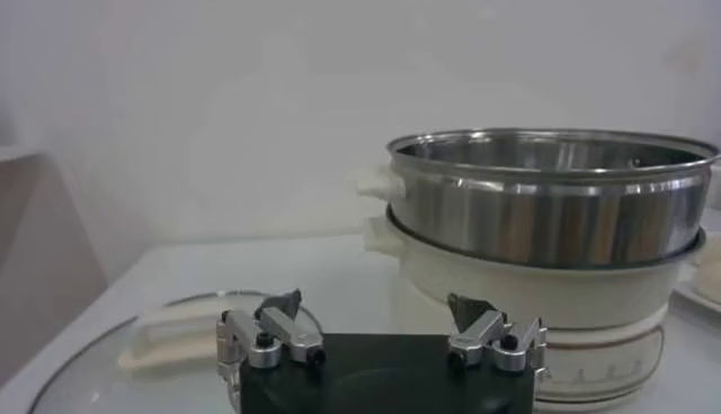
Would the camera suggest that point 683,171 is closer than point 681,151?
Yes

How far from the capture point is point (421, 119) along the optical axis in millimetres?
698

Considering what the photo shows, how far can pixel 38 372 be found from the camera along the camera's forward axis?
423 millimetres

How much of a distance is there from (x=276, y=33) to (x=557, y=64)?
515mm

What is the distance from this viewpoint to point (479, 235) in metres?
0.31

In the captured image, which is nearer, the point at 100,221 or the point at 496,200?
the point at 496,200

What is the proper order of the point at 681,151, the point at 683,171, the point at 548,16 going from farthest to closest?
the point at 548,16 > the point at 681,151 > the point at 683,171

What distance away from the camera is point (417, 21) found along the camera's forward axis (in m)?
0.65

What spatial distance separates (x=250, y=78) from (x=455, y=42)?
37.0cm

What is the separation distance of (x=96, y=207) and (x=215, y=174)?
0.772 ft

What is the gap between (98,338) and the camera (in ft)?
1.56

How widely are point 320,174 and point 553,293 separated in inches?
19.28

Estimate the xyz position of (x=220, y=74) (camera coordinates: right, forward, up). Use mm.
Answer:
(-247, 641, 232)

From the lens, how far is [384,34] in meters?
0.65

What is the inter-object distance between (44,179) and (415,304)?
709 mm

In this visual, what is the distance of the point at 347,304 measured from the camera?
0.52 m

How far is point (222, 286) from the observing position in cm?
58.3

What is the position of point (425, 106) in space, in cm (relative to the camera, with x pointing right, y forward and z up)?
(11.8, 69.1, 19.1)

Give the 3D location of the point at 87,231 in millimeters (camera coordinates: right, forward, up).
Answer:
(-529, 705, -44)

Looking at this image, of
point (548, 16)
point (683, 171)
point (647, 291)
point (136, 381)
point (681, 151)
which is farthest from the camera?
point (548, 16)

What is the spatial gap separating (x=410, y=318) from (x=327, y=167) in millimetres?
385

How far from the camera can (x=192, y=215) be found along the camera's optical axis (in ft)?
2.34

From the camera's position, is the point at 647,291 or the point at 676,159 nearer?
the point at 647,291
